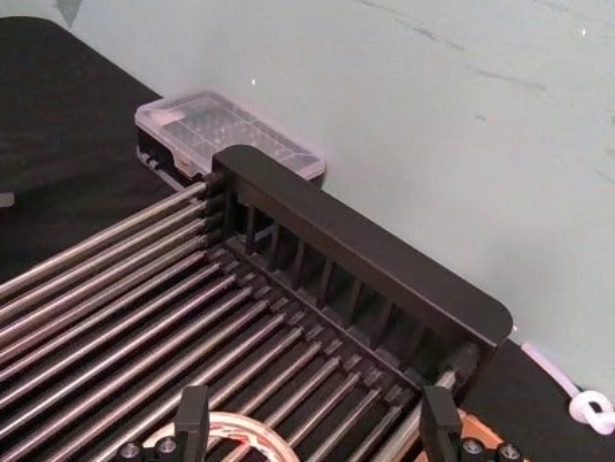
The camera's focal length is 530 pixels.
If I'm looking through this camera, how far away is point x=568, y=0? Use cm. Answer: 27 cm
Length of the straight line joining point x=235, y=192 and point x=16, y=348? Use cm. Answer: 16 cm
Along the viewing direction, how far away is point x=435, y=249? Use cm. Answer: 40 cm
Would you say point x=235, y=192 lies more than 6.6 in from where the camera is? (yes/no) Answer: yes
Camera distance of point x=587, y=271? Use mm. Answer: 322 mm
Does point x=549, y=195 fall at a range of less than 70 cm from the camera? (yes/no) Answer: yes
